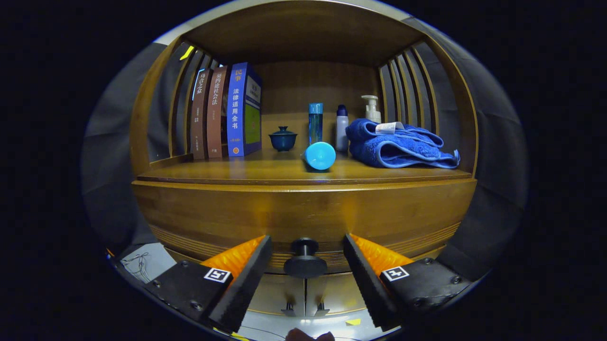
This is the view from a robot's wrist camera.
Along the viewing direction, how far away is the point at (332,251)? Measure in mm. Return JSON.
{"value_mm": 146}

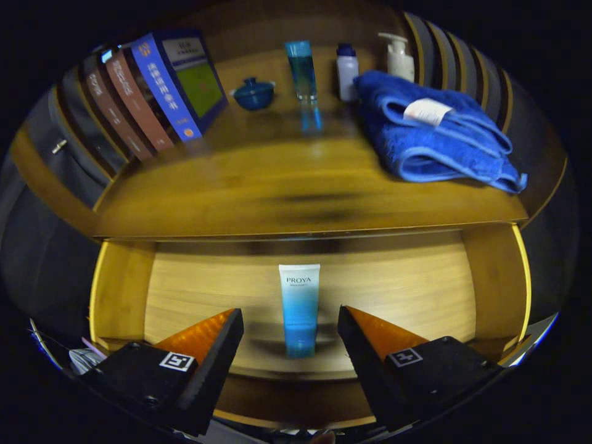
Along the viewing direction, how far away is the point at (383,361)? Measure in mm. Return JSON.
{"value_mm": 61}

